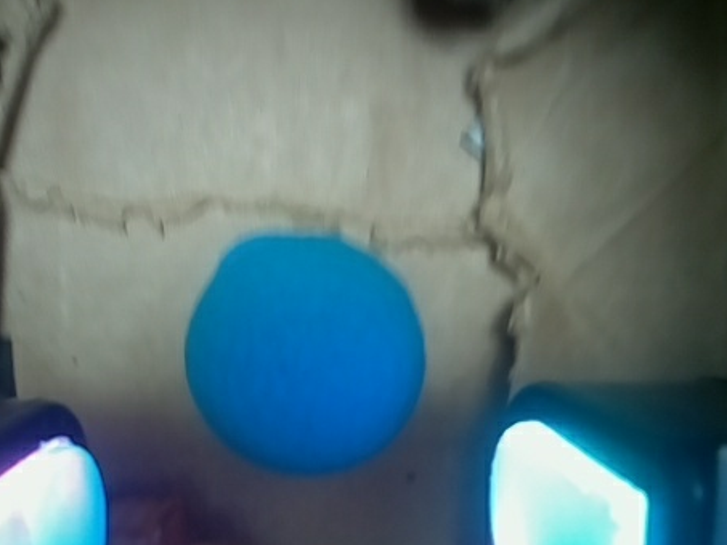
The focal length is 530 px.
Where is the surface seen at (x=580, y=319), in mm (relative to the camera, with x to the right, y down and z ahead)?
(45, 10, 117)

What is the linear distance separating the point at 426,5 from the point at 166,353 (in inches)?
3.62

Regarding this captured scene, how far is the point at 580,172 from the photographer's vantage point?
116 mm

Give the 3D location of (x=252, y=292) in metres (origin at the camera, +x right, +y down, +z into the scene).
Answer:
(-0.017, 0.003, 0.079)

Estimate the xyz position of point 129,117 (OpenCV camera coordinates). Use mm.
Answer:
(-48, -32, 102)

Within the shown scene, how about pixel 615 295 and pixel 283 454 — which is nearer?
pixel 283 454

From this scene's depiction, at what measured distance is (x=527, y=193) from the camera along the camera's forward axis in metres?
0.115

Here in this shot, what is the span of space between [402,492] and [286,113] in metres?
0.083

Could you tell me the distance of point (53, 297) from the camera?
0.099 m

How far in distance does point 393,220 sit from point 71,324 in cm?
7.0

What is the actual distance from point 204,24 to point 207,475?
3.70 inches

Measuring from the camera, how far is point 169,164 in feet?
0.342

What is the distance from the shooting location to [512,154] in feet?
0.377

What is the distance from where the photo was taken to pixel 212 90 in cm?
10.6

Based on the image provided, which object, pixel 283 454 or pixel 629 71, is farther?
pixel 629 71

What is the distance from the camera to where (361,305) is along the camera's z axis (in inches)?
3.15

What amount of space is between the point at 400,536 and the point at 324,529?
0.016 m

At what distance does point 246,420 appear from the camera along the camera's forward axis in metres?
0.077

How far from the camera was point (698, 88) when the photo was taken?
0.116 m
